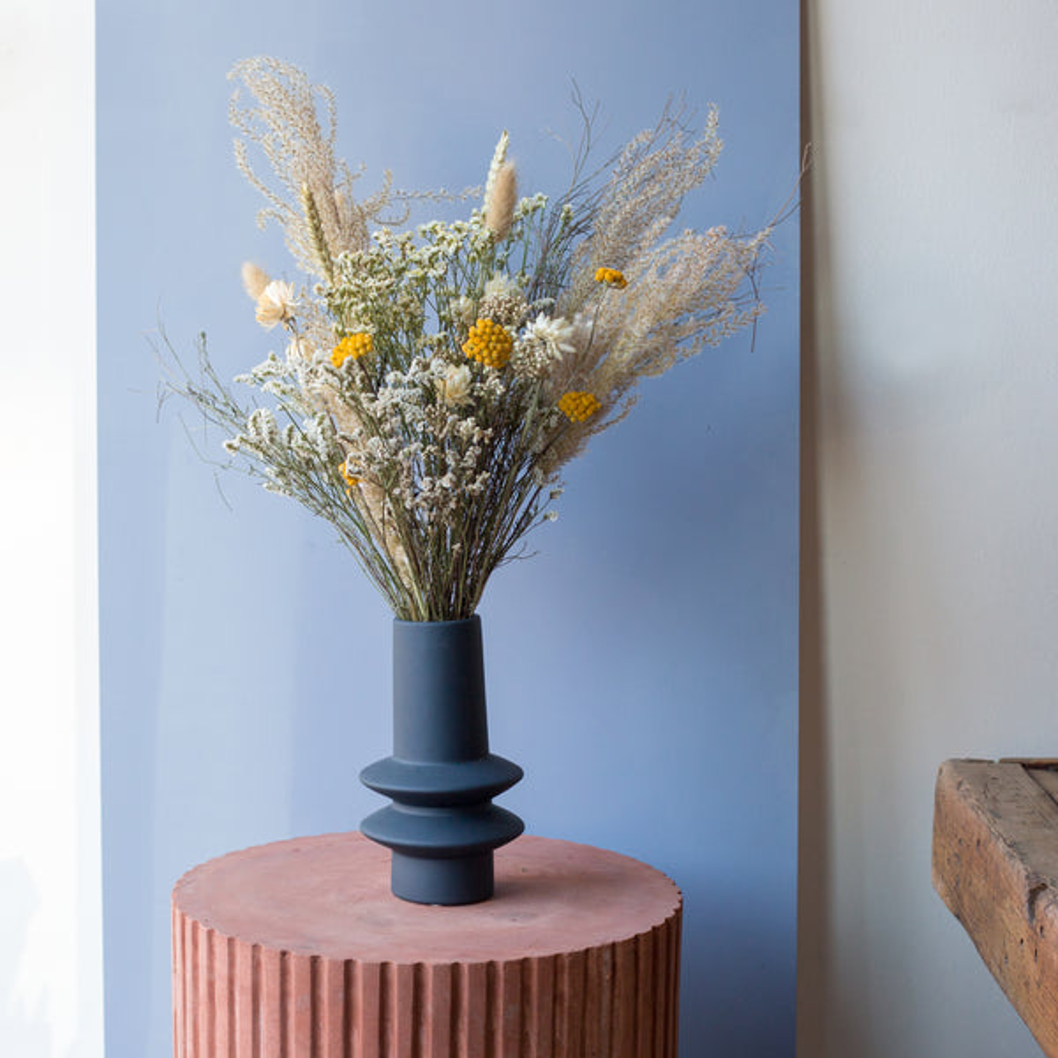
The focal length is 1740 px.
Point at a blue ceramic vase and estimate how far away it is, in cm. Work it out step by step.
Position in the image: (441, 767)
Edges: (438, 623), (445, 901)
Apparent span = √((445 − 438)² + (901 − 623)²) = 278 px
Physical span ≈ 20.7 cm
Depth = focal length × physical span / apparent span = 1740 × 20.7 / 278 = 129.6 cm
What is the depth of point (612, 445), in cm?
155.0
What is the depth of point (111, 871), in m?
1.590
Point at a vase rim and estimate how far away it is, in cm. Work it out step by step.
Position in the image: (438, 623)
Edges: (394, 623), (480, 619)
Apparent span = √((480 − 394)² + (623 − 619)²) = 86 px
Physical span ≈ 6.5 cm
Depth = focal length × physical span / apparent span = 1740 × 6.5 / 86 = 131.5 cm
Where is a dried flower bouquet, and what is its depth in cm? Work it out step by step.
Position in the image: (462, 339)
Edges: (230, 450), (769, 228)
Apparent span = √((769 − 230)² + (450 − 228)²) = 583 px
Physical span ≈ 43.9 cm
Depth = focal length × physical span / apparent span = 1740 × 43.9 / 583 = 131.0 cm
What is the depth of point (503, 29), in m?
1.545
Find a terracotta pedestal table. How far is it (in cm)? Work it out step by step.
Position in the image: (424, 961)
Edges: (173, 954), (678, 961)
Apparent span = √((678 − 173)² + (961 − 954)²) = 505 px
Physical span ≈ 35.6 cm
Depth = focal length × physical span / apparent span = 1740 × 35.6 / 505 = 122.7 cm
